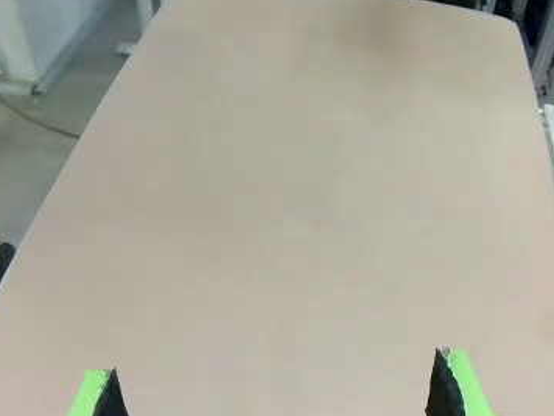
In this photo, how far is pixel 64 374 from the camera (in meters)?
0.484

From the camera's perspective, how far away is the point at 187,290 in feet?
1.814

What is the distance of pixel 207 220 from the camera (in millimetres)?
610

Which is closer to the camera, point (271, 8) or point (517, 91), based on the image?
point (517, 91)

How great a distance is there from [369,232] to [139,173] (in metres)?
0.273

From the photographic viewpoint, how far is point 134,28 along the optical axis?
2470mm

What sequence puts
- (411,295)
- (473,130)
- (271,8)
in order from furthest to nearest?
(271,8)
(473,130)
(411,295)

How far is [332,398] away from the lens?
1.600 ft

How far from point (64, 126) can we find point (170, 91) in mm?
1441

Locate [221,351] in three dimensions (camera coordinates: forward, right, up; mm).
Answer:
(512, -50, -133)

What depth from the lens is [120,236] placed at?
589 millimetres

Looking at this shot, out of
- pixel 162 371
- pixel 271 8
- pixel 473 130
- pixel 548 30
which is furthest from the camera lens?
pixel 548 30

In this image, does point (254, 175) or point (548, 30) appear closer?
point (254, 175)

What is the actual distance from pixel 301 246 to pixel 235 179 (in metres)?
0.117

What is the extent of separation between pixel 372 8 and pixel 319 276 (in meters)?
0.546

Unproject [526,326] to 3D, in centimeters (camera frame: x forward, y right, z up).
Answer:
(54.1, 26.0, -12.2)

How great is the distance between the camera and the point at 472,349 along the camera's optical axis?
523 millimetres

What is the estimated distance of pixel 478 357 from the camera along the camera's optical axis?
0.518m

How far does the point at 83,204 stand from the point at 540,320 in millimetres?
518

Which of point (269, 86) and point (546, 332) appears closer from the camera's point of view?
point (546, 332)

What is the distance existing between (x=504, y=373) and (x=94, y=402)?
1.599ft

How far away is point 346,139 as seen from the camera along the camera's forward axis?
70.1 cm

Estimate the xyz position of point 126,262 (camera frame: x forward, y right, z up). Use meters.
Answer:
(0.569, -0.155, -0.057)
